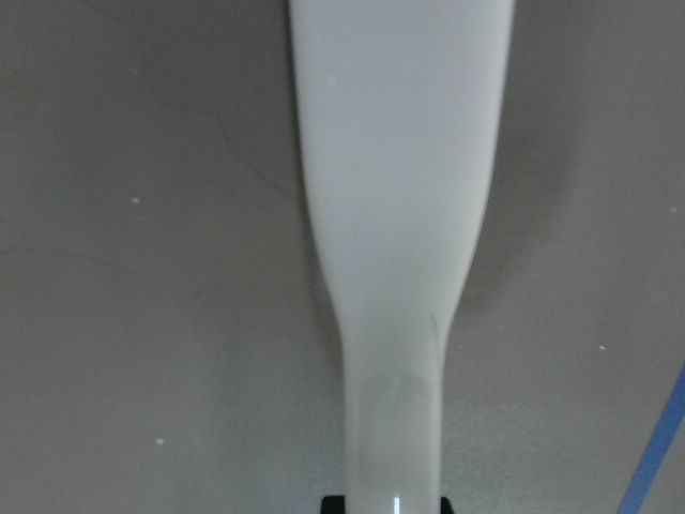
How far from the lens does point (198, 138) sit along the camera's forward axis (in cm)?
14.7

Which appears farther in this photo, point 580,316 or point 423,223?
point 580,316

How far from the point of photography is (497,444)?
0.684ft

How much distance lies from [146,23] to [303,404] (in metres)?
0.141

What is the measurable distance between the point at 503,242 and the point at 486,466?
107mm

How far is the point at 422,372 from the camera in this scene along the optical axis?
161mm

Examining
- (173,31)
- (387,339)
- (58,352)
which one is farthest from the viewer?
(58,352)

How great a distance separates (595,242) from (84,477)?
0.728ft

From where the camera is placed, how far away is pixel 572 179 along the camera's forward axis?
0.515ft

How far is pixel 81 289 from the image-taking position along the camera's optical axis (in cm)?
16.8

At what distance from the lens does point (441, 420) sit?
0.659 ft

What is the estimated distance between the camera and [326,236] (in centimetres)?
14.8

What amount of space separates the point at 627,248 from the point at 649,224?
0.010m

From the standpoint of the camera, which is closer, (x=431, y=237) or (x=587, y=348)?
(x=431, y=237)

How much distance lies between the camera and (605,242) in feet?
0.549

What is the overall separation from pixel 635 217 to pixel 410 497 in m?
0.117

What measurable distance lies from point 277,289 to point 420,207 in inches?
2.34

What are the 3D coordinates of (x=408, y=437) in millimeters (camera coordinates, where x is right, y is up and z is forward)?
(21, -60, 162)

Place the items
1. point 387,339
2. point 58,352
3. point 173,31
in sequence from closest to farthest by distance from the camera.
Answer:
point 173,31 → point 387,339 → point 58,352

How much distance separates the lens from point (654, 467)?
21.8cm

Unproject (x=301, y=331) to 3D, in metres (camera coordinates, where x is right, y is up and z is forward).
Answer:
(-0.015, -0.028, 0.179)

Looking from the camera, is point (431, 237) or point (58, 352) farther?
point (58, 352)

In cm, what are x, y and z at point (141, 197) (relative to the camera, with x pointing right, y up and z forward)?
(-6.3, 1.8, 15.5)
